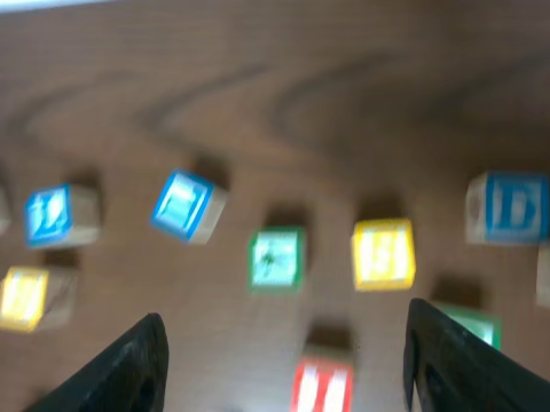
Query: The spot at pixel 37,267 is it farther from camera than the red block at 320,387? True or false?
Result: True
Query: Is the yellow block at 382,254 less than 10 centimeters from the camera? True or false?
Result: False
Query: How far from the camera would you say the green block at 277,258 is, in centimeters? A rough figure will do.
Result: 21 centimeters.
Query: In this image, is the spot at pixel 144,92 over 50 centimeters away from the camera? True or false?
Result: False
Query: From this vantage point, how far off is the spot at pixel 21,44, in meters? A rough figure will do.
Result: 0.30 meters, roughly.
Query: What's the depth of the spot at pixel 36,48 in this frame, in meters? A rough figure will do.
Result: 0.29 meters or so.
